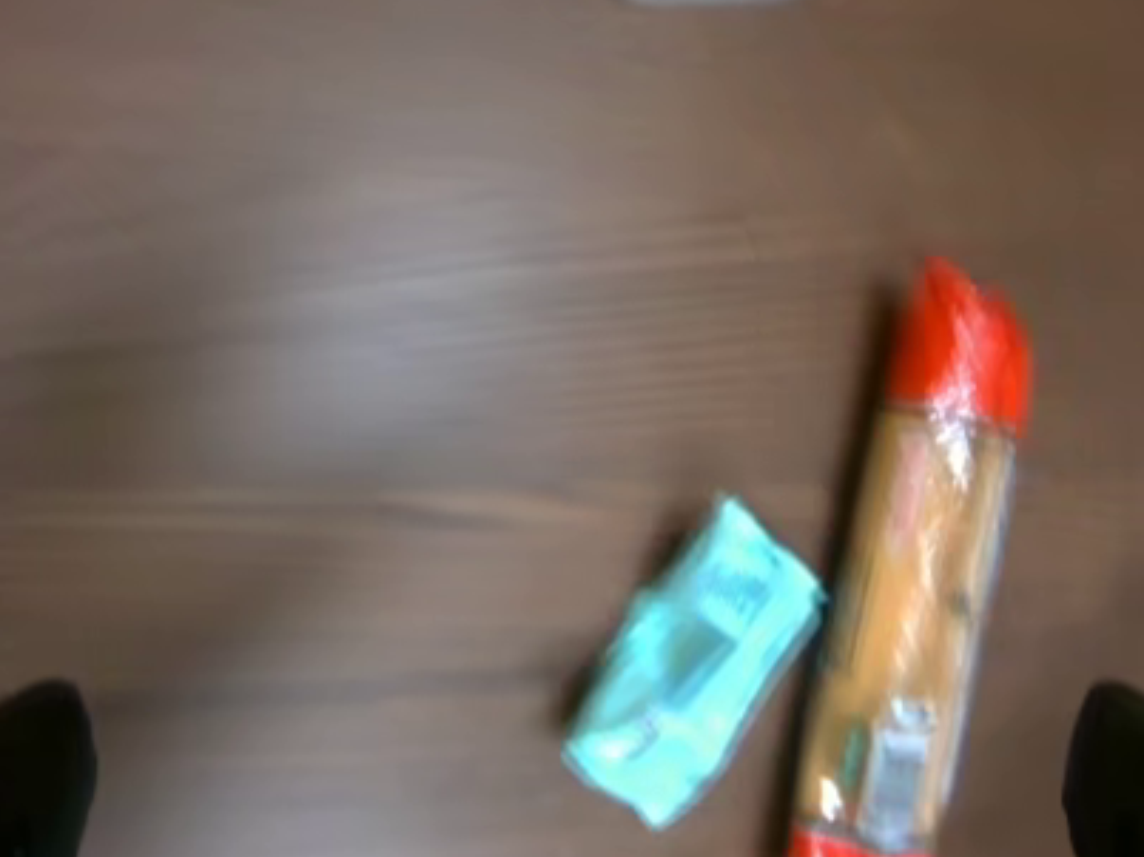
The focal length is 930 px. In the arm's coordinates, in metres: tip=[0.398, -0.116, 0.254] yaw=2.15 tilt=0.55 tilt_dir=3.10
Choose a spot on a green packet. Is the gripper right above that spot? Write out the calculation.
Green packet: pixel (710, 642)
Spot straight below the gripper: (322, 482)
Error right in the picture ≈ 0.143 m
Error up in the picture ≈ -0.063 m
Picture right, in the arm's axes = (cos(yaw), sin(yaw)) = (cos(2.15), sin(2.15)) = (-0.547, 0.837)
Picture up, in the arm's axes = (-sin(yaw), cos(yaw)) = (-0.837, -0.547)
Move = error right × picture right + error up × picture up = 0.143 × (-0.547, 0.837) + (-0.063) × (-0.837, -0.547) = (-0.025, 0.154) m
New position = tip + move = (0.398, -0.116) + (-0.025, 0.154) = (0.373, 0.038) m
Length of the move = √((-0.025)² + 0.154²) = 0.156 m
Lined up (within 0.02 m)? 0.156 ≥ 0.02, so no
